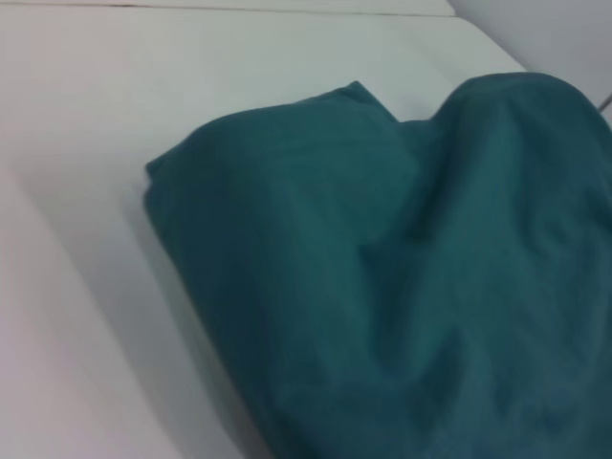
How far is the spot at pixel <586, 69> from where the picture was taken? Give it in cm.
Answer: 63.4
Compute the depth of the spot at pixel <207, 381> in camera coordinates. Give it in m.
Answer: 0.210
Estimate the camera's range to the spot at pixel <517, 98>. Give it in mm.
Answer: 333
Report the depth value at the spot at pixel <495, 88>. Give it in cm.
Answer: 33.6
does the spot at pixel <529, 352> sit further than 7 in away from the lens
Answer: yes
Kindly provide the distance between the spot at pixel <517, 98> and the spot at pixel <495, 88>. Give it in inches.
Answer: 0.5
